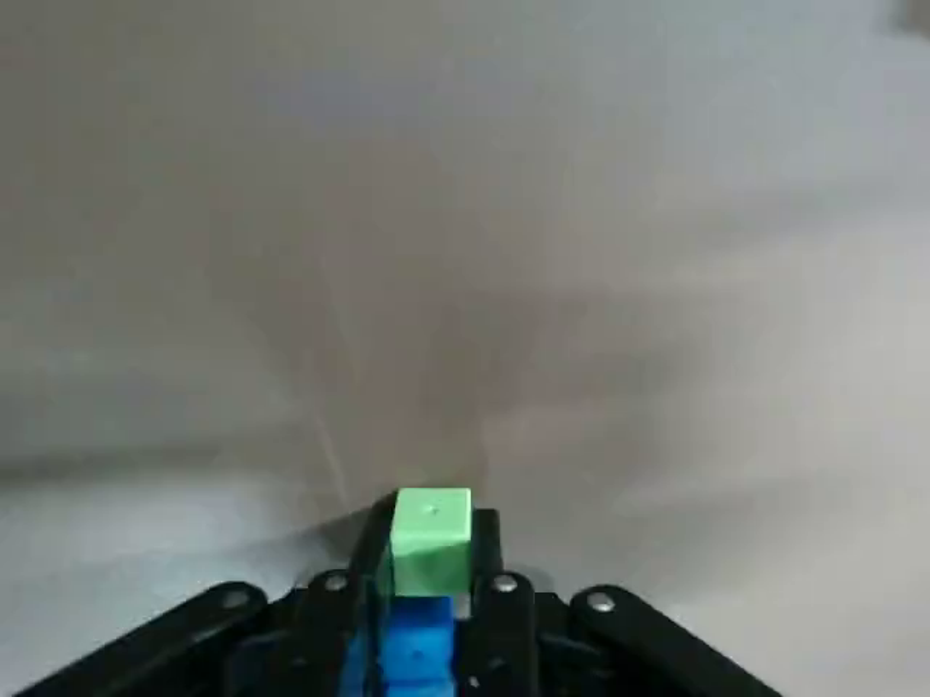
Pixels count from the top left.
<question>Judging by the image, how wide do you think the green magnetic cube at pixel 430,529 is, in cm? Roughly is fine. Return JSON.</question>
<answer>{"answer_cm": 2}</answer>
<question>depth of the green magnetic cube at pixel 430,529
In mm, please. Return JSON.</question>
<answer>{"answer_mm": 134}</answer>
